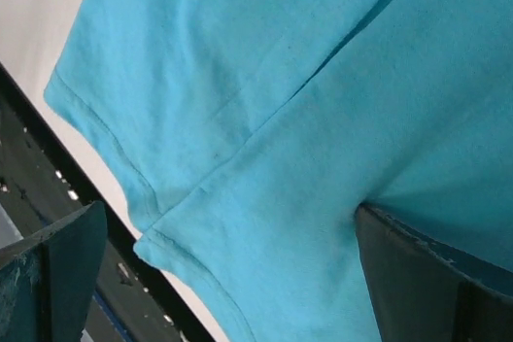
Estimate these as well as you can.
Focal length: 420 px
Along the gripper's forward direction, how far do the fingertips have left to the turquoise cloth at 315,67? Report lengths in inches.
1.3 in
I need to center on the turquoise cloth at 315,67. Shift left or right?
Right
